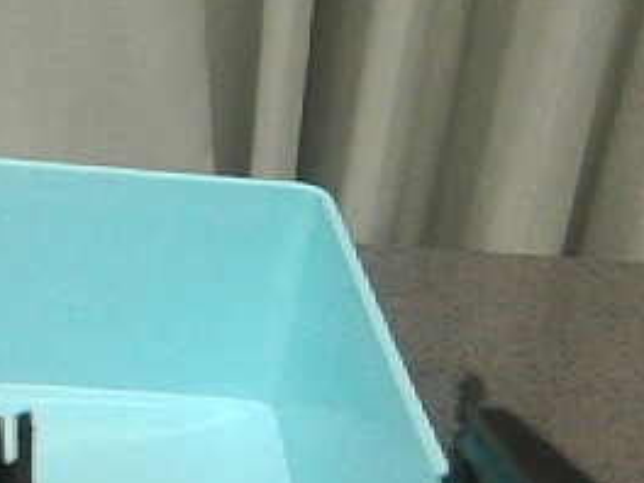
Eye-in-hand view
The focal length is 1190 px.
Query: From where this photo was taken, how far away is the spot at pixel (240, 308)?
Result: 50.4 centimetres
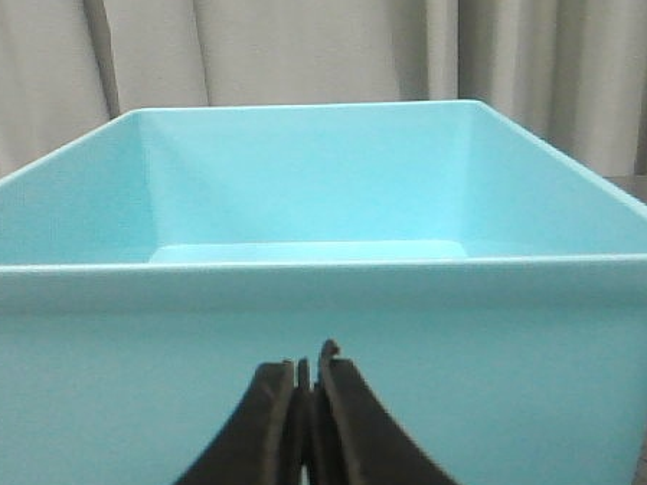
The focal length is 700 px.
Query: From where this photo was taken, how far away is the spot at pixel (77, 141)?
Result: 38.1 centimetres
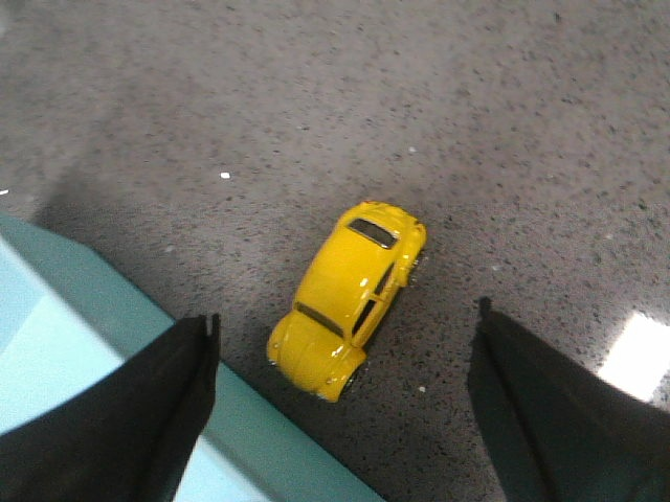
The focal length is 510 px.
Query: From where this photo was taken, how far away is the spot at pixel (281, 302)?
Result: 29.5 centimetres
